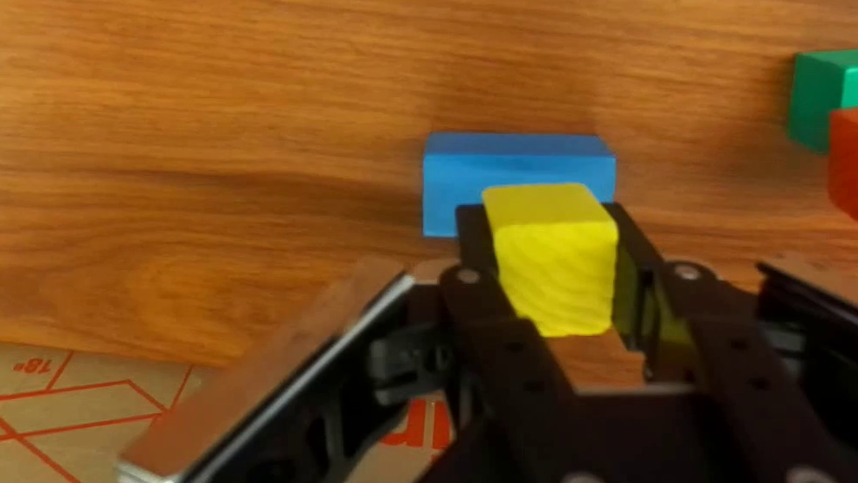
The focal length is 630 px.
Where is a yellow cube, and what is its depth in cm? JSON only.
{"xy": [553, 227], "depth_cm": 14.8}
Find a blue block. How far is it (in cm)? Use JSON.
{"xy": [477, 162], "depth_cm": 21.0}
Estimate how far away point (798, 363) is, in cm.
11.9
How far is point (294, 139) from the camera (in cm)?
24.1
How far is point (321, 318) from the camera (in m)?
0.111
